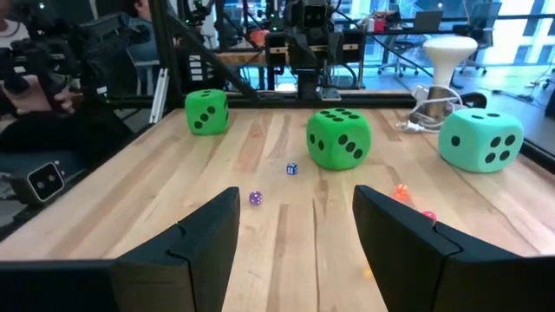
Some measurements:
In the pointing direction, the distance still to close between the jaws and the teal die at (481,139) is 28.9 centimeters.
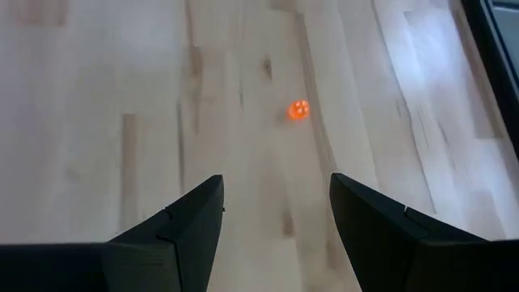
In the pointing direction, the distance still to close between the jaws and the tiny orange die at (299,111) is 14.5 centimeters.
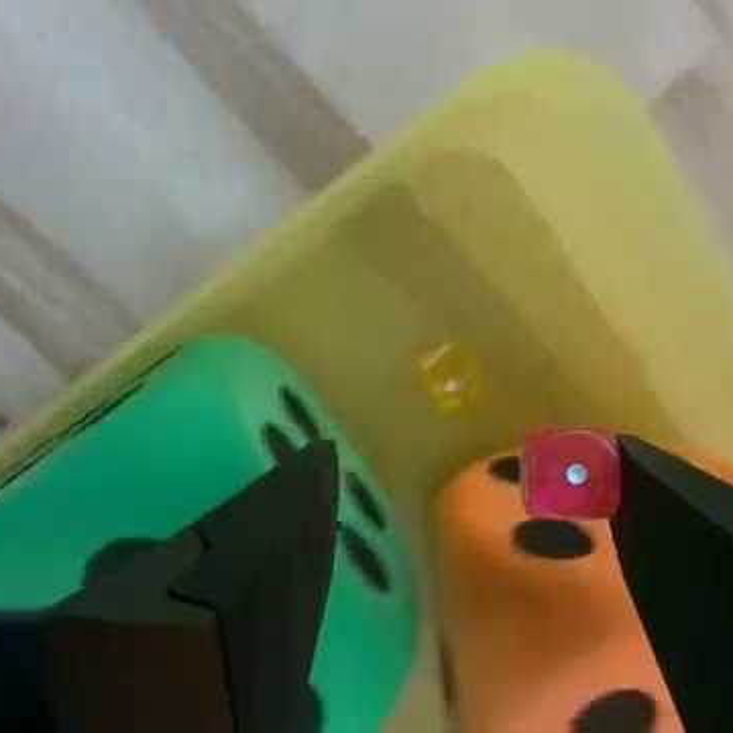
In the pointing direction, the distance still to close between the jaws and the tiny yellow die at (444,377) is 7.7 centimeters.
